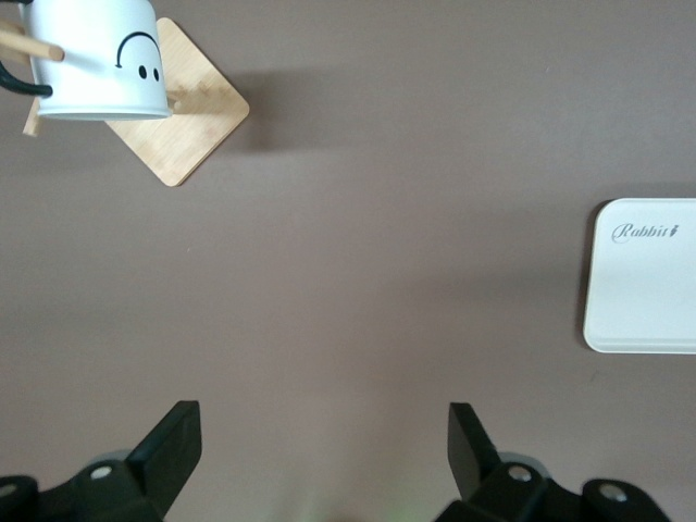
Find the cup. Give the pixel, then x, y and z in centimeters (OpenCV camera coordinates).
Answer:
[104, 60], at (-17.3, -14.4, 29.3)

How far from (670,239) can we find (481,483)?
625 millimetres

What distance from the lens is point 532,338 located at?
616mm

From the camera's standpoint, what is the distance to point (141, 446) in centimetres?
11.8

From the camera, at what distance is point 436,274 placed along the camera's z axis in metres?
0.60

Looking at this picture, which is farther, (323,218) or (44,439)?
(44,439)

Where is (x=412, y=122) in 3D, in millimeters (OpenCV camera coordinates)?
(82, -193, 566)

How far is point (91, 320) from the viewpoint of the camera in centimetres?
64.1

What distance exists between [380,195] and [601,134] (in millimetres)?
306

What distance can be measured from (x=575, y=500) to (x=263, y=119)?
565mm

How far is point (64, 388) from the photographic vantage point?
66.6cm

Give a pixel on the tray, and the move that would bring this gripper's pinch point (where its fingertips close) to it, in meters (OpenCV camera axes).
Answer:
(643,272), offset (0.420, -0.053, 0.422)

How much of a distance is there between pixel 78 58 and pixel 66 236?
417 mm

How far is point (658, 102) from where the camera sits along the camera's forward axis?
548 mm

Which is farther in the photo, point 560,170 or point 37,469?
point 37,469

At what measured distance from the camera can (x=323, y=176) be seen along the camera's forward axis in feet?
1.92

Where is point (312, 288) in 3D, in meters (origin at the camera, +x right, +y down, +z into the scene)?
(-0.057, 0.034, 0.616)

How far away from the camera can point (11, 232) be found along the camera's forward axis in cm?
62.0

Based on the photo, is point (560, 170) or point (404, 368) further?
point (404, 368)
